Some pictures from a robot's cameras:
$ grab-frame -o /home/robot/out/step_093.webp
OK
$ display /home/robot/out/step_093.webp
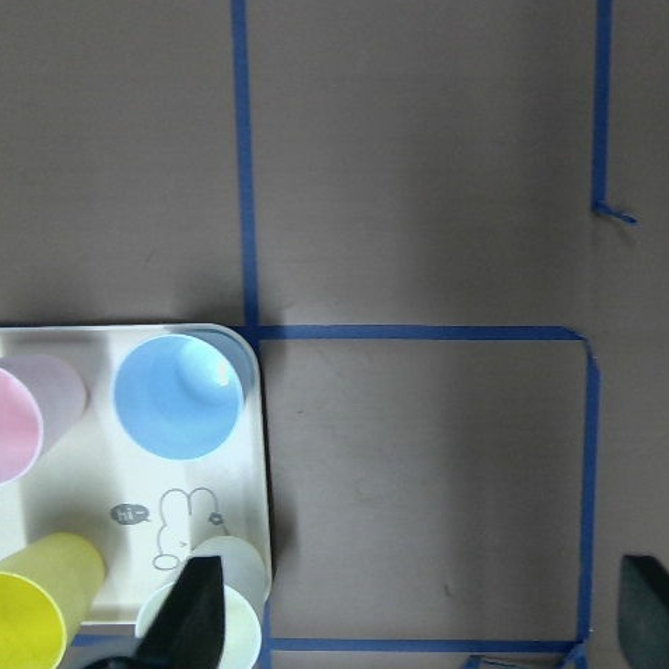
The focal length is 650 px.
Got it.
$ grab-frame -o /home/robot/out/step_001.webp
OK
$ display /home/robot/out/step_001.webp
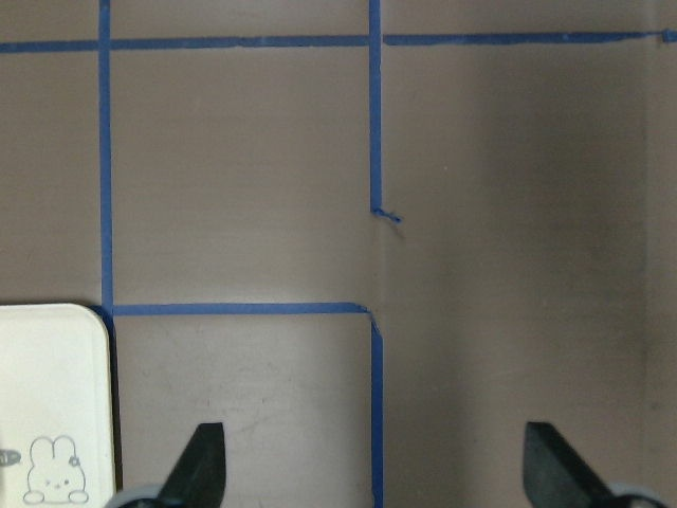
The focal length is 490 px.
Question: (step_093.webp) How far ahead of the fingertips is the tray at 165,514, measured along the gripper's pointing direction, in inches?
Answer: Approximately 12.0 inches

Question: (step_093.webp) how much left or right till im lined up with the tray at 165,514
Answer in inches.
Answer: 6.7 inches to the left

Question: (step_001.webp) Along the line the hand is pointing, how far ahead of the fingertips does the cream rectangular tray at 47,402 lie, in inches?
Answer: Approximately 10.5 inches

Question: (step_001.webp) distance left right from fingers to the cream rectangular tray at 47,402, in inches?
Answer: 10.9 inches to the left

